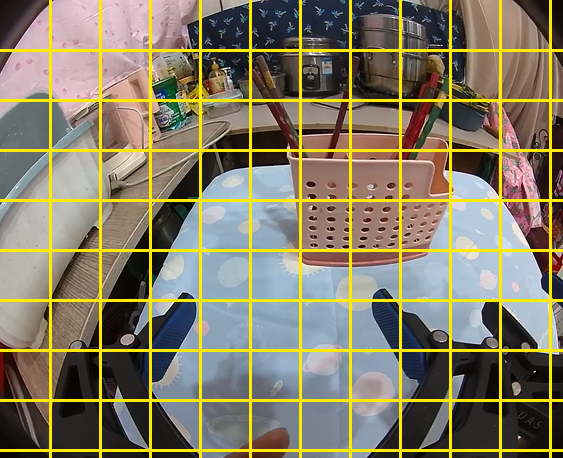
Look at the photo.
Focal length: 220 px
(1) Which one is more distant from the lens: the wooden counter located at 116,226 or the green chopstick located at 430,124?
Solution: the wooden counter
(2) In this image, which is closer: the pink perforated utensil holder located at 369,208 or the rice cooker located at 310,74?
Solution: the pink perforated utensil holder
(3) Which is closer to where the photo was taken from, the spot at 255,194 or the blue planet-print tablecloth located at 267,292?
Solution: the blue planet-print tablecloth located at 267,292
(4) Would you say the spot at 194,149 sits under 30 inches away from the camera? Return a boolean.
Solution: true
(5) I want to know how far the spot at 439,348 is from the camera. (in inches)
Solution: 2.1 inches
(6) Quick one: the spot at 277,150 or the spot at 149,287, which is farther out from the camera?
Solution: the spot at 277,150
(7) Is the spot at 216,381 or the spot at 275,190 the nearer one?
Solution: the spot at 216,381
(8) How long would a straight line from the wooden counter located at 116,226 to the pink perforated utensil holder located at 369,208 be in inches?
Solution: 14.9 inches
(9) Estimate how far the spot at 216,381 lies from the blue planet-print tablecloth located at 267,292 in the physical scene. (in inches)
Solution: 4.9 inches
